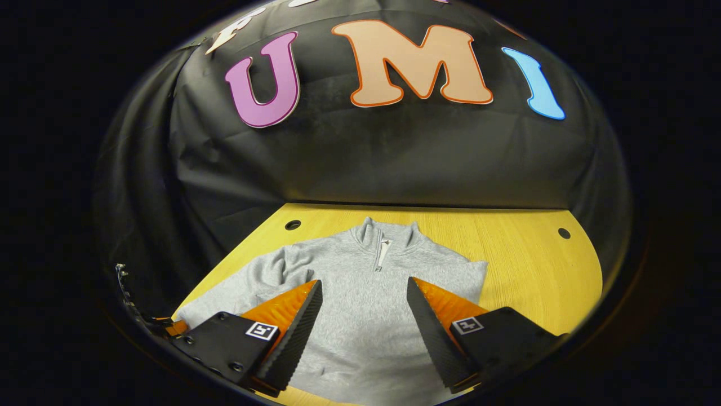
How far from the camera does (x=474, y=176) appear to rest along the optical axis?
41.3 cm

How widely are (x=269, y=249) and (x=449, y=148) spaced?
0.58m

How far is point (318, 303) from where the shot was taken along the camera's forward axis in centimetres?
12.6

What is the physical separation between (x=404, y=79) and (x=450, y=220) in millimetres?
430

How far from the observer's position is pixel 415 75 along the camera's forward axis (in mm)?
299

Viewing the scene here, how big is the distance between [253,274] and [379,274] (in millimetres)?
289

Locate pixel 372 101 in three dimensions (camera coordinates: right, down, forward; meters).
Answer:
(0.027, -0.287, 0.361)

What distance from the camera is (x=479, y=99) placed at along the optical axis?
29.6 centimetres

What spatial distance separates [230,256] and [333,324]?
1.407 ft

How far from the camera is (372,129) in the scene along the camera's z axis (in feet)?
1.35

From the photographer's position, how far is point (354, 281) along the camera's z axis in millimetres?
323

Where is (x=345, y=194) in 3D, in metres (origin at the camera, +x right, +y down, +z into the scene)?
(-0.051, -0.045, 0.559)

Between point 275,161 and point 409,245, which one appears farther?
point 275,161

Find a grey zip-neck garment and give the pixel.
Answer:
(360, 293)

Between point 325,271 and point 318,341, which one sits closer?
point 318,341

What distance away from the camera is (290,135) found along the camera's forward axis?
0.45m

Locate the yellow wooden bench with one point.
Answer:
(535, 271)

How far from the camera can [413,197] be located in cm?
50.8

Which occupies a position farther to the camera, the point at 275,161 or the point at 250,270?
the point at 275,161
